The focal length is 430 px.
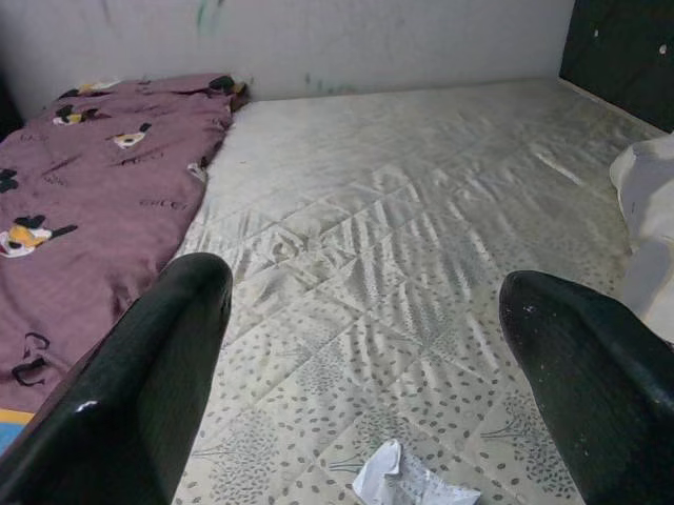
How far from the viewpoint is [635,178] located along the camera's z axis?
0.679m

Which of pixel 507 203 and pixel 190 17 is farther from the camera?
pixel 190 17

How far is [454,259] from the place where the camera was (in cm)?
67.8

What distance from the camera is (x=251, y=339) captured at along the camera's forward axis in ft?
1.858

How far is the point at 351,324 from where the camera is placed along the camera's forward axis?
1.890 feet

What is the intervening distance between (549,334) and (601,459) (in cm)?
2.2

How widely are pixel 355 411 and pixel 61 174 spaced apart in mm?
911

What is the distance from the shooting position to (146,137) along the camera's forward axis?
111.1 cm

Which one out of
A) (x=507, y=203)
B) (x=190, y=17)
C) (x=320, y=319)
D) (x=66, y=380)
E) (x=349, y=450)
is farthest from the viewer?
(x=190, y=17)

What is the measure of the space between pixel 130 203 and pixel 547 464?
81.7cm

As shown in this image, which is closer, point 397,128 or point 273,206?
point 273,206

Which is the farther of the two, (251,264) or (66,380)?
(251,264)

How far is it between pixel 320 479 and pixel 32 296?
512mm

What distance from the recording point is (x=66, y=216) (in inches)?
32.73

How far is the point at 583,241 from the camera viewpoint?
695 millimetres

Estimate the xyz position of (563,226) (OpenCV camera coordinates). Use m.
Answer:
(0.389, -0.044, 0.735)

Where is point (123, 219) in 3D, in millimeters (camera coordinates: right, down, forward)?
(-404, -62, 803)

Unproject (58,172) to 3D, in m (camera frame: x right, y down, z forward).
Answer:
(-0.655, -0.188, 0.997)

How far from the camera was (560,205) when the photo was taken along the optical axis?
790 mm

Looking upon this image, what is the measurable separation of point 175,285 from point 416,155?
3.192 ft

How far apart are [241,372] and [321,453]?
147mm

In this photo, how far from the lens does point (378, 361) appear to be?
1.717 feet

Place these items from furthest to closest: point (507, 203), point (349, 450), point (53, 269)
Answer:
point (507, 203)
point (53, 269)
point (349, 450)
